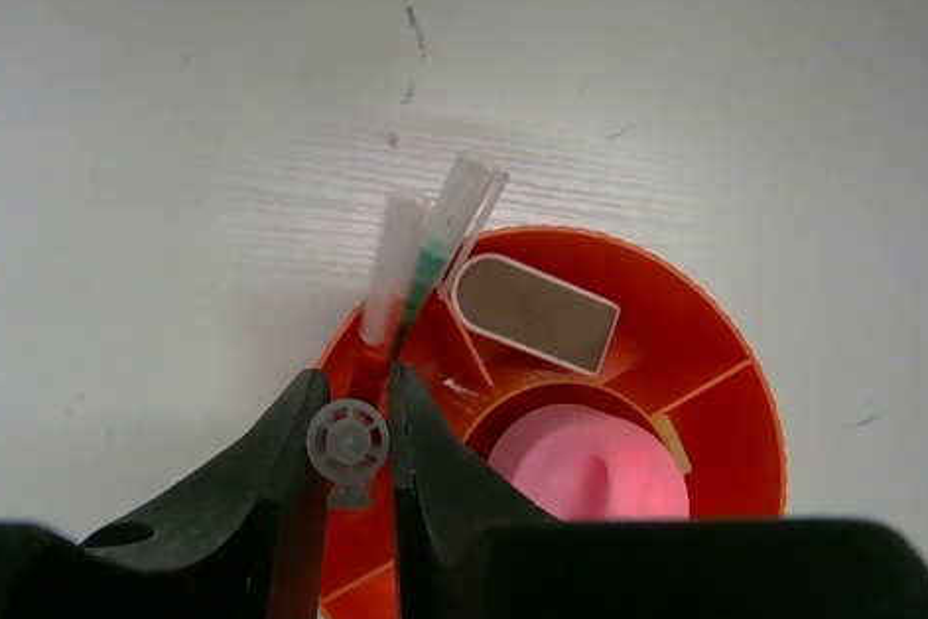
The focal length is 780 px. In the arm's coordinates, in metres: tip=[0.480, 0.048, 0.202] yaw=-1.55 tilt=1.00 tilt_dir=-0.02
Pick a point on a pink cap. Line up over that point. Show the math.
Pink cap: at (584, 464)
Spot straight below the gripper: (355, 383)
Gap right in the image ≈ 0.049 m
Gap up in the image ≈ -0.018 m
Image right, in the arm's axes = (cos(yaw), sin(yaw)) = (cos(-1.55), sin(-1.55)) = (0.021, -1.000)
Image up, in the arm's axes = (-sin(yaw), cos(yaw)) = (1.000, 0.021)
Move = gap right × image right + gap up × image up = 0.049 × (0.021, -1.000) + (-0.018) × (1.000, 0.021) = (-0.017, -0.049) m
New position = tip + move = (0.480, 0.048) + (-0.017, -0.049) = (0.463, -0.001) m
Distance to move = √((-0.017)² + (-0.049)²) = 0.052 m
Lined up already (within 0.02 m)? 0.052 ≥ 0.02, so no
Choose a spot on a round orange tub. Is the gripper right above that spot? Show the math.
Round orange tub: at (680, 375)
Spot straight below the gripper: (355, 383)
Gap right in the image ≈ 0.101 m
Gap up in the image ≈ 0.001 m
Image right, in the arm's axes = (cos(yaw), sin(yaw)) = (cos(-1.55), sin(-1.55)) = (0.021, -1.000)
Image up, in the arm's axes = (-sin(yaw), cos(yaw)) = (1.000, 0.021)
Move = gap right × image right + gap up × image up = 0.101 × (0.021, -1.000) + 0.001 × (1.000, 0.021) = (0.003, -0.101) m
New position = tip + move = (0.480, 0.048) + (0.003, -0.101) = (0.483, -0.053) m
Distance to move = √(0.003² + (-0.101)²) = 0.101 m
Lined up (within 0.02 m)? 0.101 ≥ 0.02, so no
